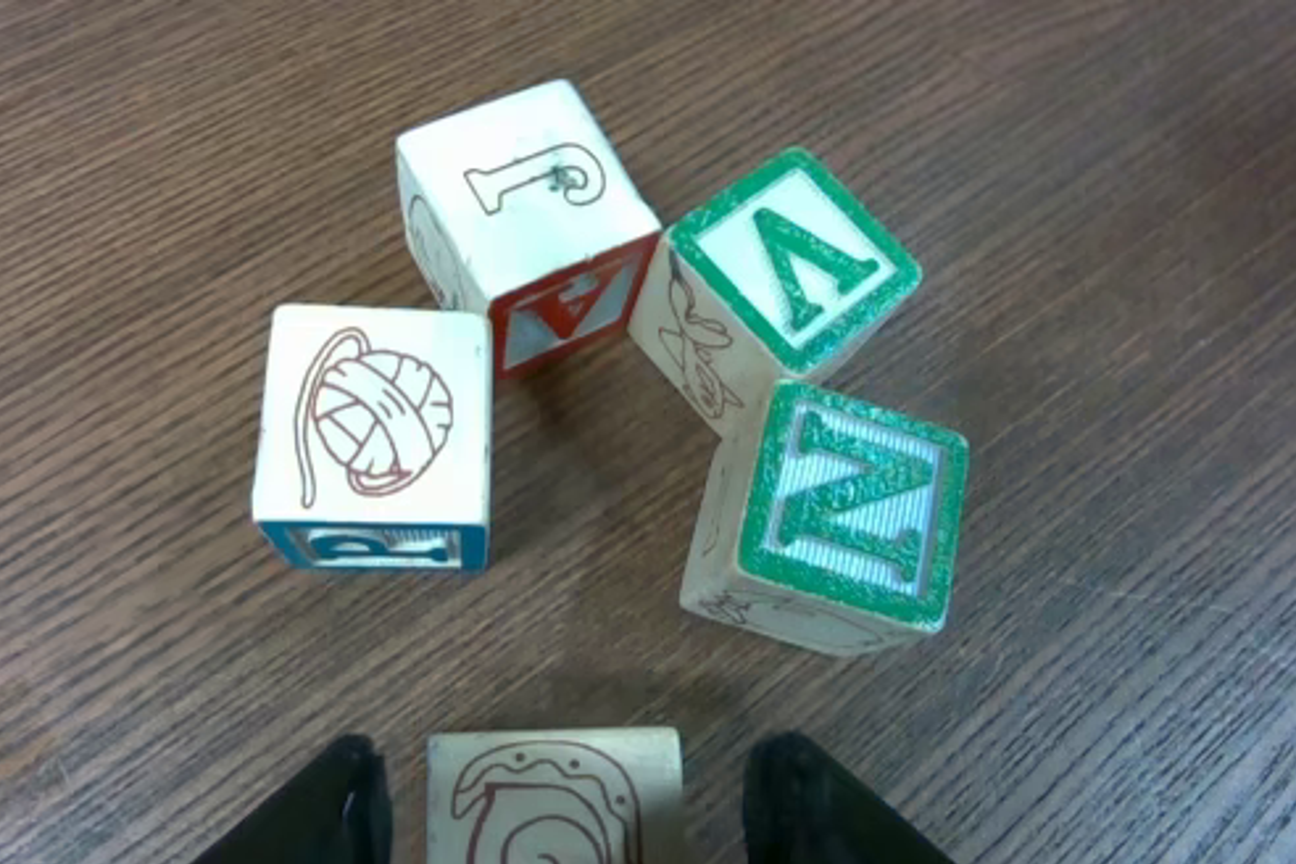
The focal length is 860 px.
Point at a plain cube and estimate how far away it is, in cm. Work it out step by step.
Position in the image: (554, 802)
Opposite edges: (428, 837), (683, 837)
Size in the image = 683 − 428 = 255 px
Physical size ≈ 2.9 cm
Distance = focal length × physical size ÷ size in the image = 860 × 2.9 ÷ 255 = 9.8 cm
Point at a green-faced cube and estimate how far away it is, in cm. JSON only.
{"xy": [828, 522], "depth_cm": 11.3}
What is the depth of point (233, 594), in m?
0.130
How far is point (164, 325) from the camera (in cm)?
14.2
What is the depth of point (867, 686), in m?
0.138
